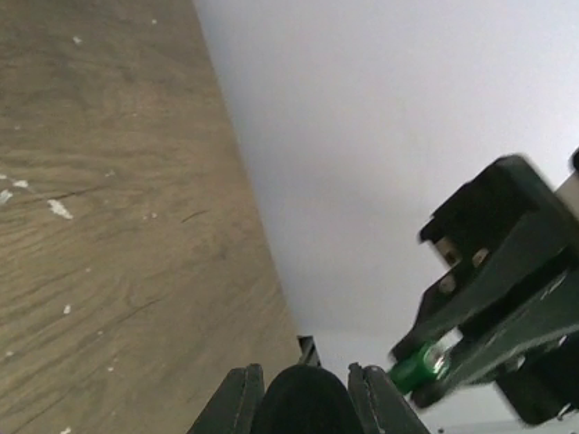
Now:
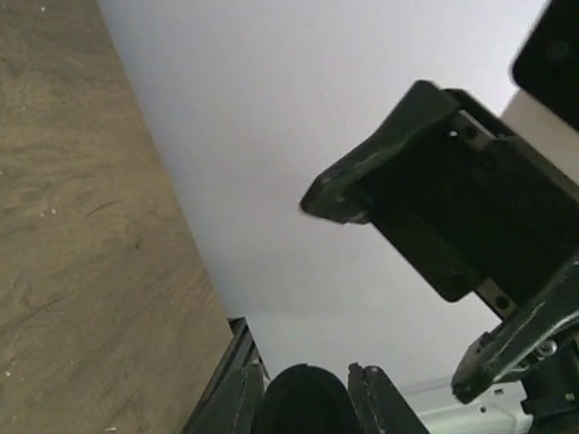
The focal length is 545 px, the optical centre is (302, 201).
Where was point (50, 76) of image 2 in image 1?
[157, 86]
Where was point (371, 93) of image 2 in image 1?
[460, 121]
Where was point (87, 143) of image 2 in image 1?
[185, 152]
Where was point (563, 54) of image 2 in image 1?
moved
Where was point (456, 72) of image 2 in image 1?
[550, 105]
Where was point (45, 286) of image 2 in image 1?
[144, 287]
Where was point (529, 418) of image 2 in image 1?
out of view
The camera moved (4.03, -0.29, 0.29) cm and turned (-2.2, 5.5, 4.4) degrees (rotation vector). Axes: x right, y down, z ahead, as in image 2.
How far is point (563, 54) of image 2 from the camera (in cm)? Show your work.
In image 1: it moved, so can't triangulate
Depth ≈ 18.8 cm
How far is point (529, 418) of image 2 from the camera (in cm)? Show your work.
In image 1: out of view, so can't triangulate
Depth ≈ 48.8 cm
